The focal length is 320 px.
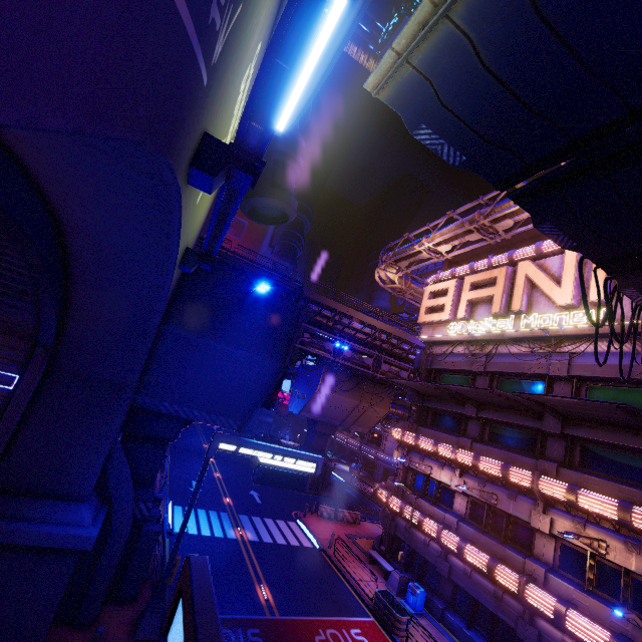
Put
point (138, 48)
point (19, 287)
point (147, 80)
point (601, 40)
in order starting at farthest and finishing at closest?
point (19, 287) → point (601, 40) → point (147, 80) → point (138, 48)

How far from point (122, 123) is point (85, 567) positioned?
52.0 feet

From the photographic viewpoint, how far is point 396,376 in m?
36.5

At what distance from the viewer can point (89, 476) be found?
10.5 m

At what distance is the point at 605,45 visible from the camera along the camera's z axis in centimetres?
461

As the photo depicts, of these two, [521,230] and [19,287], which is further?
[521,230]

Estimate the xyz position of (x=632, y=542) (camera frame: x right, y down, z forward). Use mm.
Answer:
(12349, 8769, 12727)

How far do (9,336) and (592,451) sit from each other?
24.1 metres

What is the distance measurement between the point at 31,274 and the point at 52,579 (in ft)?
29.7

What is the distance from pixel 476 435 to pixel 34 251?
75.9 feet

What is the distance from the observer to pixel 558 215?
7.88m

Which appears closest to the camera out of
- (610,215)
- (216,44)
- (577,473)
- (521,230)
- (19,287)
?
(216,44)

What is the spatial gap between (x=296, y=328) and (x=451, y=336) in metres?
14.7

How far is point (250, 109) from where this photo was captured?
3785 millimetres

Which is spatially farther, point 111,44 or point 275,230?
point 275,230

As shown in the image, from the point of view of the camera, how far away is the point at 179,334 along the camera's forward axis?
39.0 feet

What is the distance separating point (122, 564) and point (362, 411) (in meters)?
28.7

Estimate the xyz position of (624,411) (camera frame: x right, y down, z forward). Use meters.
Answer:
(10.89, 3.26, 11.52)

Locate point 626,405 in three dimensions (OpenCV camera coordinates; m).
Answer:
(10.66, 2.96, 11.20)

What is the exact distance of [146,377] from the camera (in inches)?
512

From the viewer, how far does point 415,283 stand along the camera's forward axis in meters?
36.0

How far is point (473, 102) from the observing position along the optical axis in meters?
5.93

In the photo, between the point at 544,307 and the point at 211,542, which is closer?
the point at 544,307
